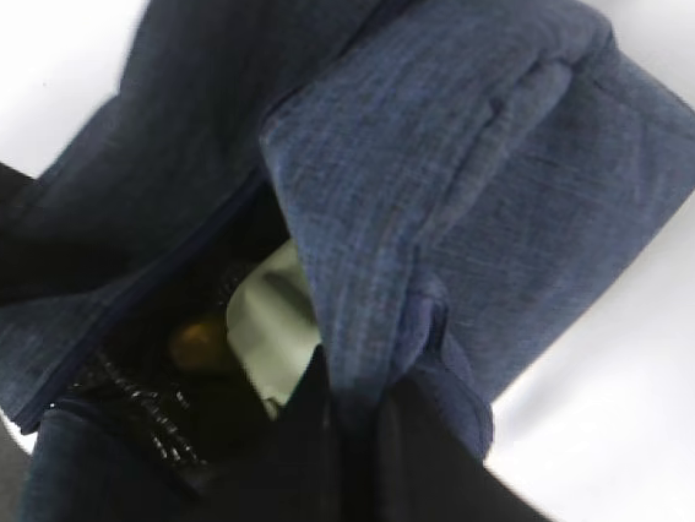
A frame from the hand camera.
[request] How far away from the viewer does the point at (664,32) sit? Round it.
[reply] Looks like 28 cm.
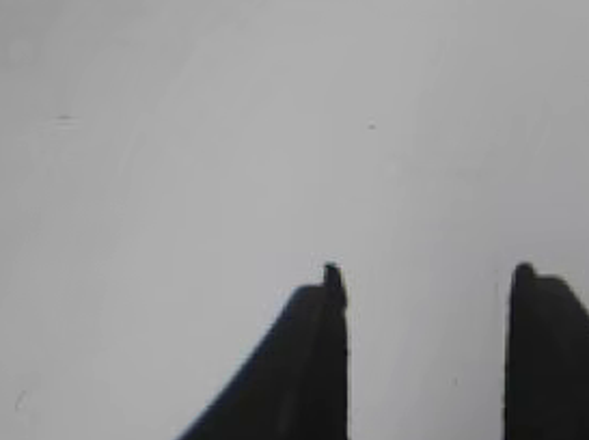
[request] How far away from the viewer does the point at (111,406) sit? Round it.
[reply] Looks like 36 cm.
